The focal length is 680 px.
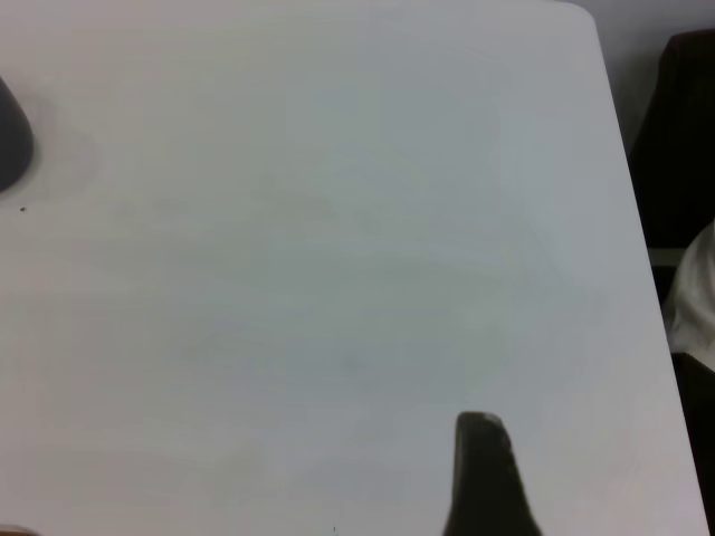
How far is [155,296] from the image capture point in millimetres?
527

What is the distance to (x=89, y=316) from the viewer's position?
1.684 ft

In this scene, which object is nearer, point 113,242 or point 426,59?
point 113,242

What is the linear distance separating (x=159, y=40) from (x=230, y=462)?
430 mm

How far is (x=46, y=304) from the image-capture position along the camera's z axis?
516mm

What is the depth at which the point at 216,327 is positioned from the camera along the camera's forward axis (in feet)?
1.694

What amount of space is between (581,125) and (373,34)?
0.230 m

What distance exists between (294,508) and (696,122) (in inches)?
26.24

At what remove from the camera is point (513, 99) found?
67.0 centimetres

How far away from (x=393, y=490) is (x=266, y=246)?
0.219 m

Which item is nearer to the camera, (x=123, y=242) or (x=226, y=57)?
(x=123, y=242)

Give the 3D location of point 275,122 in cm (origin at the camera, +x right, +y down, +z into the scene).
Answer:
(-7.0, -14.1, 63.2)

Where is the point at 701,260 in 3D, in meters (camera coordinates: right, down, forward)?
(0.422, -0.016, 0.828)

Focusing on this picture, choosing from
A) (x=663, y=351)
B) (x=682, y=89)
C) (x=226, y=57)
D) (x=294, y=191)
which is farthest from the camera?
(x=682, y=89)

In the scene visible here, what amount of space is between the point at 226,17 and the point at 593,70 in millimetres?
380

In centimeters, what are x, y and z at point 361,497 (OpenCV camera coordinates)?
(0.7, 15.1, 45.9)

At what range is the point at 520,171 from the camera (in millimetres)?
622

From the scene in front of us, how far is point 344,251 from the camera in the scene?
56.2cm

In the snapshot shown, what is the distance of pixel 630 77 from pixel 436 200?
1.561 ft

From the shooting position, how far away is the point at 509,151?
63.5 centimetres

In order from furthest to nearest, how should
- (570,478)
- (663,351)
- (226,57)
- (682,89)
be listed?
1. (682,89)
2. (226,57)
3. (663,351)
4. (570,478)

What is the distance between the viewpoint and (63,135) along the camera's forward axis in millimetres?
603

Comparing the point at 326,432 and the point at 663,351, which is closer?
the point at 326,432
